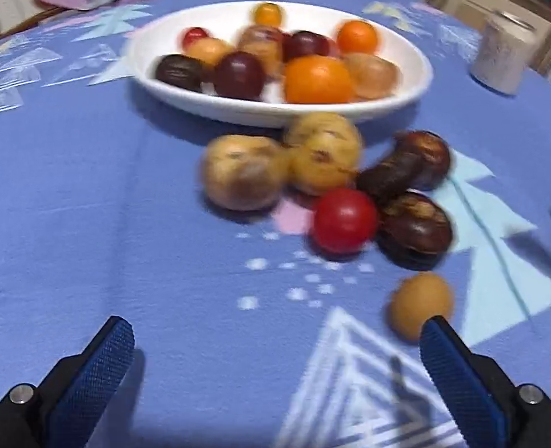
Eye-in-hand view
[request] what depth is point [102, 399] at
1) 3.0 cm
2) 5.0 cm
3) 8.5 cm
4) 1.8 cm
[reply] 3
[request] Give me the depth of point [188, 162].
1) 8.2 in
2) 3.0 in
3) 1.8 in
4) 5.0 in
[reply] 1
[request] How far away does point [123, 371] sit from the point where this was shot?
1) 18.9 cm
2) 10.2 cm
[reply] 2
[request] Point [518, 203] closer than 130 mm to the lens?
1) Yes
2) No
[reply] 2
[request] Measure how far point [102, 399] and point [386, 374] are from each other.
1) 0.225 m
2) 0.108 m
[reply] 2
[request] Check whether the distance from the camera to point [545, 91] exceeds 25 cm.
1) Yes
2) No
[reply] 1
